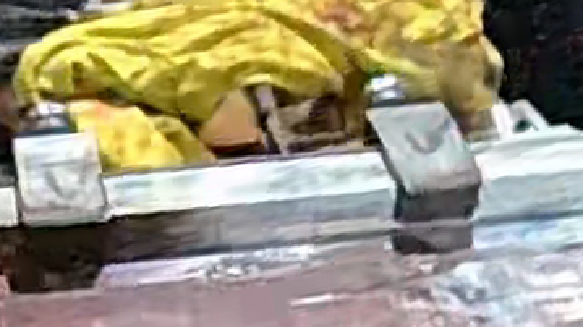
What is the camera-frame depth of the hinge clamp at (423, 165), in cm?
83.3
